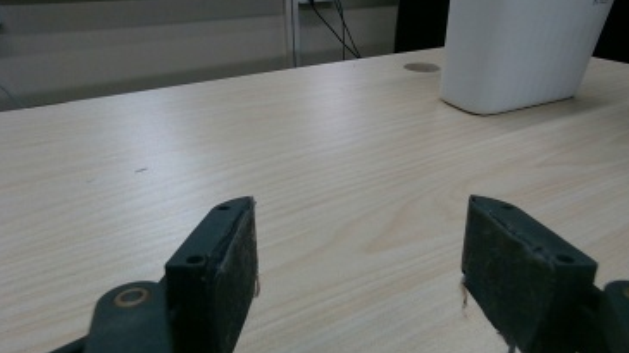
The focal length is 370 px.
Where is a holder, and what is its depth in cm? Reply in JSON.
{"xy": [521, 43], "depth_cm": 31.1}
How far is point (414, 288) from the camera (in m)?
0.170
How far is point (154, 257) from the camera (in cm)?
18.8
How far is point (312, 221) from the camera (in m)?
0.213
